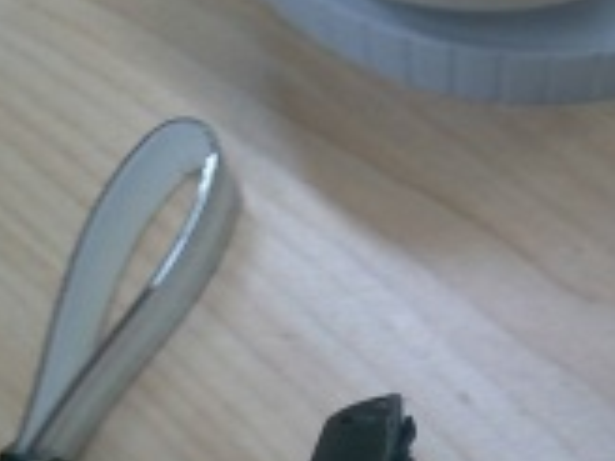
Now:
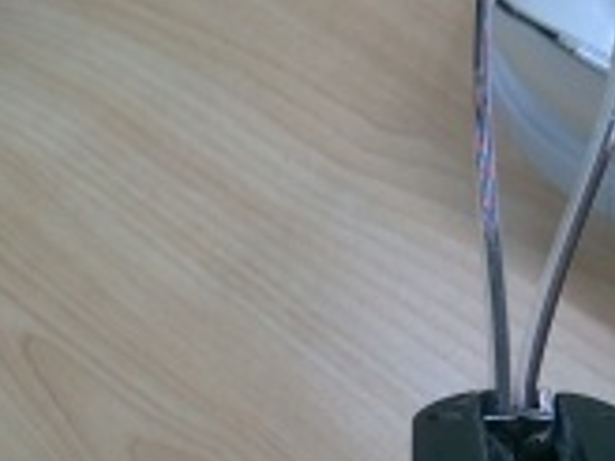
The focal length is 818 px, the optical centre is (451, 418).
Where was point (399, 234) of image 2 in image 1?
[63, 54]
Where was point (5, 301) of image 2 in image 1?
out of view
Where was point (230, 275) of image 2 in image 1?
out of view
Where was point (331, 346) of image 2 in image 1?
out of view
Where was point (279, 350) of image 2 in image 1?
out of view
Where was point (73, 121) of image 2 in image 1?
out of view
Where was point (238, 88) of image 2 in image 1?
out of view
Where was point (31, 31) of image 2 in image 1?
out of view
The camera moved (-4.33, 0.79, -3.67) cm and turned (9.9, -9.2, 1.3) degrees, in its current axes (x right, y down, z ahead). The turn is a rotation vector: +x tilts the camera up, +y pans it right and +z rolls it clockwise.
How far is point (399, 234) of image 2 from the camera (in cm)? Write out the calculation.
In image 1: (63, 54)
Lens distortion: small
With the camera's turn undone = (63, 54) rotated by (-9.9, 9.2, -1.3) degrees = (225, 235)
Disparity in x = 225 - 399 = -174 px
Pixels from centre = 225 - 451 = -226 px
Depth = (focal length × move right - pixels from centre × move ahead) / disparity = (818 × (-4.33) - (-226) × (-3.67)) / (-174) = (-3541.94 - 829.42) / (-174) = -4371.36 / (-174) = 25.1 cm
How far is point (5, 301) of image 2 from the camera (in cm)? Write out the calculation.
In image 1: out of view, so can't triangulate
Depth ≈ 26.5 cm
